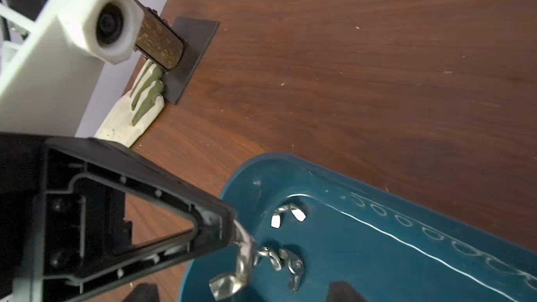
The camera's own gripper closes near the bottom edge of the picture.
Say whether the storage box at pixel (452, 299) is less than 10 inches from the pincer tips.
Yes.
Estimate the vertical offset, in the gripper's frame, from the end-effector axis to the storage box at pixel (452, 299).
6.3 centimeters down.
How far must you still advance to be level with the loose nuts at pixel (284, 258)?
Approximately 10.5 centimeters.
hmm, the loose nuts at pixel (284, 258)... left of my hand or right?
Right!
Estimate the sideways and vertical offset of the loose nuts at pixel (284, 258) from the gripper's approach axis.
4.6 centimeters right; 9.6 centimeters down.
